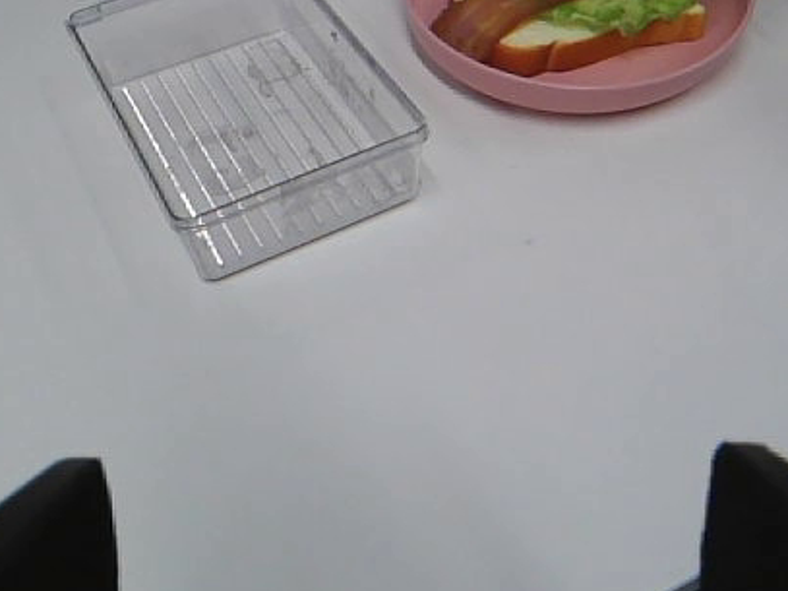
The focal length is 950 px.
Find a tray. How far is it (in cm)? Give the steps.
Pixel: (272, 132)
Edges: (140, 159), (358, 45)
Size in the image = √((358 − 140)² + (159 − 45)²) = 246 px
True size ≈ 13.6 cm
Distance from the camera = focal length × true size / size in the image = 950 × 13.6 / 246 = 52.5 cm
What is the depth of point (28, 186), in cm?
51.8
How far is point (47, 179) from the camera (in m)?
0.522
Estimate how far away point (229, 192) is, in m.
0.510
